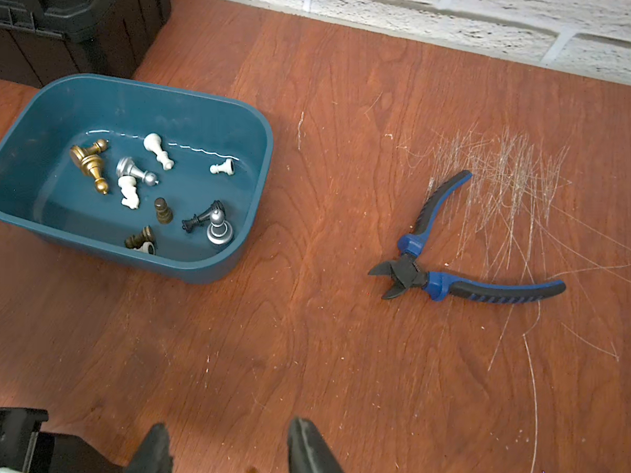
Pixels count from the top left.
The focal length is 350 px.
Q: Tell me the distance between the camera and point (301, 164). Answer in millimetres.
A: ~381 millimetres
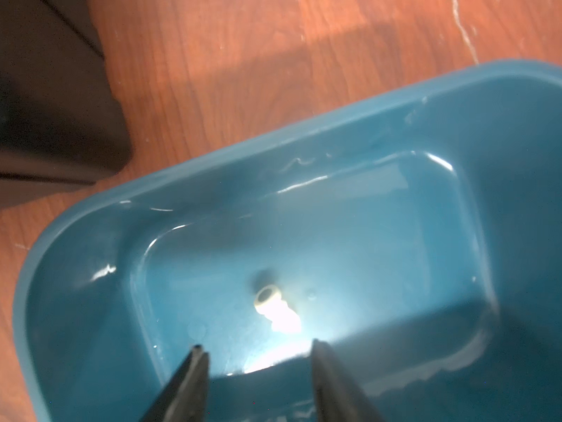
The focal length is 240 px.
Q: Tell me the distance between the camera and point (36, 184). Answer in millimetres.
A: ~99 millimetres
